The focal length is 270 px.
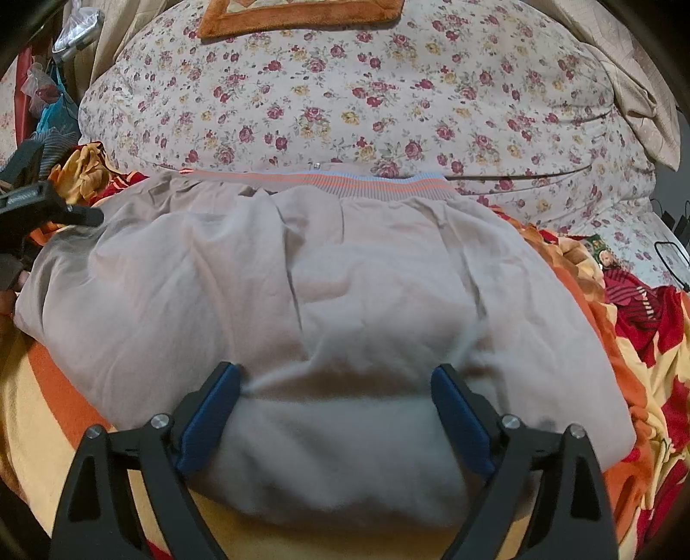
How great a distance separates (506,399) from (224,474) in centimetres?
11.9

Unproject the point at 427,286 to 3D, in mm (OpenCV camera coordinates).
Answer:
(48, -4, 131)

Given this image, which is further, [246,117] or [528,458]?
[246,117]

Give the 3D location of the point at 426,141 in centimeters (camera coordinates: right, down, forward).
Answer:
(13.1, -21.6, 31.1)

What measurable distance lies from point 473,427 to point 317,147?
1.239 feet

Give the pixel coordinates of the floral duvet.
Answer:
(345, 86)

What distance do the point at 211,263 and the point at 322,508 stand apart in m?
0.130

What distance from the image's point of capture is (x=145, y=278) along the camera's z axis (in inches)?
4.68

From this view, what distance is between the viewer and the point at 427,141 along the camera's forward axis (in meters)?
0.311

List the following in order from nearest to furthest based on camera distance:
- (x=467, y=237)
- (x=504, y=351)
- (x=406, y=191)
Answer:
1. (x=504, y=351)
2. (x=467, y=237)
3. (x=406, y=191)

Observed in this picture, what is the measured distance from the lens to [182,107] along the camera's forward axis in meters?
0.351

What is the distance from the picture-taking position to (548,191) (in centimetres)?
29.1

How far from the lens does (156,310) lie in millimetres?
109

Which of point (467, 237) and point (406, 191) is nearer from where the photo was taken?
point (467, 237)

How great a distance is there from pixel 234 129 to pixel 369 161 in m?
0.226

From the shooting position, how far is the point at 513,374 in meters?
0.095

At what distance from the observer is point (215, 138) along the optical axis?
353 millimetres

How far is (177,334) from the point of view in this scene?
0.107 metres
